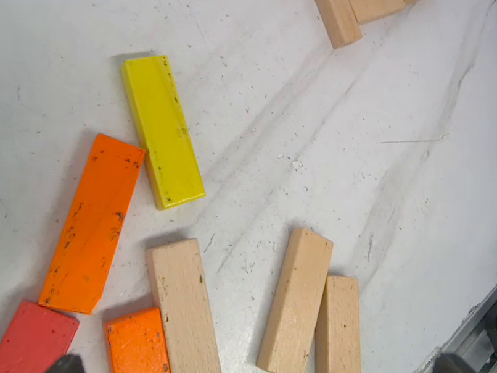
| the yellow block near (161,123) longest visible dimension (meters) | 0.088 |
| the orange block near (74,285) width (real) (meters) | 0.029 |
| the yellow block near (161,123) physical width (meters) | 0.029 |
| the red block near (41,331) depth (meters) | 0.202 |
| nearer the camera, the yellow block near (161,123) or the orange block near (74,285) | orange block |
